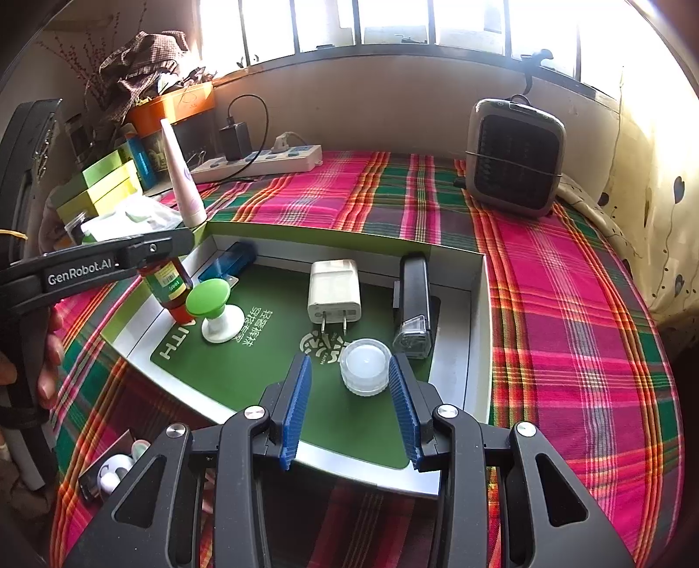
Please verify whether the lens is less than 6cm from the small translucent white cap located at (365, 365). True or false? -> false
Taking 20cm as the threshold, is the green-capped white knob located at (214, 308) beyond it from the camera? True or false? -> false
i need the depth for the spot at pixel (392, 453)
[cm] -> 12cm
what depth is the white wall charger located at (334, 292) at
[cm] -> 17cm
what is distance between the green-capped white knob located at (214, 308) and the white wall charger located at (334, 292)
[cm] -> 8cm
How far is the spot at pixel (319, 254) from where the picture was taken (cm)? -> 21cm
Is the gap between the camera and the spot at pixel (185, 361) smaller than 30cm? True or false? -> true
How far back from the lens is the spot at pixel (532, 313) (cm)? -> 17cm
